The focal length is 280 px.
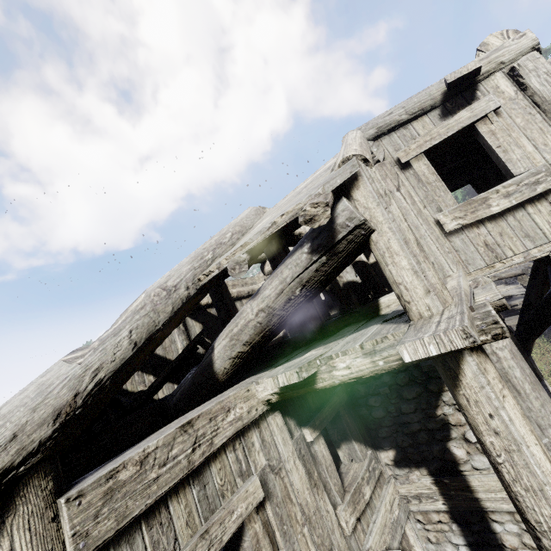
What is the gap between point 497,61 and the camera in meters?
3.75

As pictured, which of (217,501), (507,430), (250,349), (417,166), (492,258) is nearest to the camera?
(507,430)

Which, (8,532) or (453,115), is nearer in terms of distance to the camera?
(8,532)

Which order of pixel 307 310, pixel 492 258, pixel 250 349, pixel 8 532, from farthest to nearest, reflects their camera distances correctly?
1. pixel 307 310
2. pixel 492 258
3. pixel 250 349
4. pixel 8 532

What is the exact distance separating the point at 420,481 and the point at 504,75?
6.24m

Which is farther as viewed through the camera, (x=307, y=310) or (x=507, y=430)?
(x=307, y=310)

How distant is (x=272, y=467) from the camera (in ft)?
10.9

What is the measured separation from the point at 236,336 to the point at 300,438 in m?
1.69

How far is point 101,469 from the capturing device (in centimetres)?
226

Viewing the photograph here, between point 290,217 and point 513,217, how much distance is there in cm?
337

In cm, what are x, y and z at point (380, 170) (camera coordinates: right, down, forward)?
(173, -173, 452)

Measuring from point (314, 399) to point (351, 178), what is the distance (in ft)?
11.3

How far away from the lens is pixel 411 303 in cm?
252

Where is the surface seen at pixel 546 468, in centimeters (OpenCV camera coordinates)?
(209, 149, 212)

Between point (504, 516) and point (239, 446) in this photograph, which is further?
point (504, 516)

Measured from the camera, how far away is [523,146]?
3.71 meters

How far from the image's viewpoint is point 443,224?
13.9 feet

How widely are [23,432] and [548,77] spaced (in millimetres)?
6469

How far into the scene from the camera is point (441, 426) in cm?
443

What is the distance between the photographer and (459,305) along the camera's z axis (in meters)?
2.27

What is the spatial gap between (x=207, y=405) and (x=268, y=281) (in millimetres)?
1551

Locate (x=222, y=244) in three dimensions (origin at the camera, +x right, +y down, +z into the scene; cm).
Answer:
(-83, -48, 434)

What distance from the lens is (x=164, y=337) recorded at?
309cm
